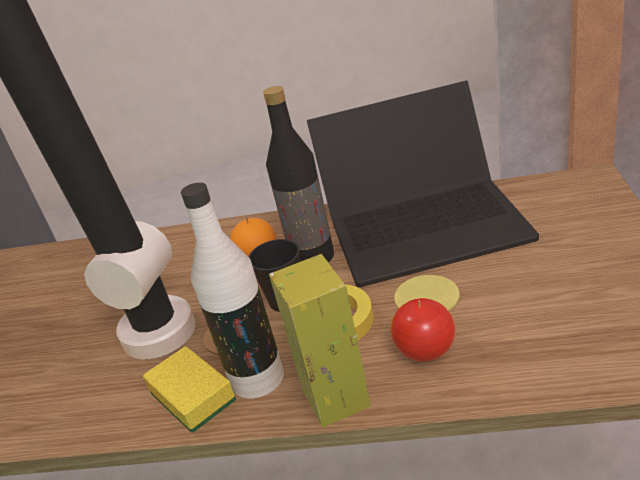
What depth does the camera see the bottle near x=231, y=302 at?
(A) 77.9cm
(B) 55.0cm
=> A
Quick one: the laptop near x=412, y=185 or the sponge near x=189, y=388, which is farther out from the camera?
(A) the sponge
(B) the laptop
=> B
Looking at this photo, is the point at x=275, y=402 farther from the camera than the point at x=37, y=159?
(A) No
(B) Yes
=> A
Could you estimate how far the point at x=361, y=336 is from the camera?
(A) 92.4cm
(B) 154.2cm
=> A
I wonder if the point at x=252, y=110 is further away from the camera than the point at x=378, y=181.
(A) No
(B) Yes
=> B
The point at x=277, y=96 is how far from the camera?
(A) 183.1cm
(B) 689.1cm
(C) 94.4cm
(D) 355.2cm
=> C
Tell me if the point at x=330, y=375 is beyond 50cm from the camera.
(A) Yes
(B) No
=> A
